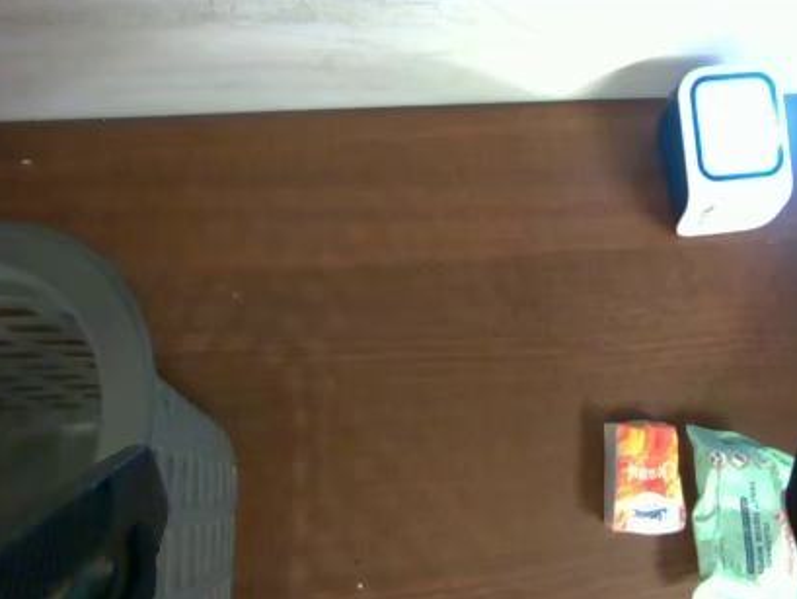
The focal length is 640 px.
Operator: In your own frame, how far and which ways do you need to move to touch the packet near (645, 512)?
Robot: Looks like 4.7 inches right, 11.6 inches down and 10.1 inches forward.
